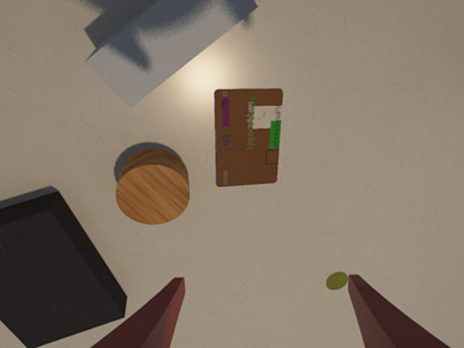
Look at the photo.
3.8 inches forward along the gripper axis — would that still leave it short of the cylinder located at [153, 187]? Yes.
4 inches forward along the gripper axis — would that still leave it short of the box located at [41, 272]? Yes.
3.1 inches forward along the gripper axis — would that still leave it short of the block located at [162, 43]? Yes.
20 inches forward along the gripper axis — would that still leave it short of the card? No.
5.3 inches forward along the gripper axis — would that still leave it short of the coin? Yes.
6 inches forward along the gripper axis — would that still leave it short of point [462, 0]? Yes.
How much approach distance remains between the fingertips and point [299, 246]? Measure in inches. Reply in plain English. Point [299, 246]: 9.1 inches.
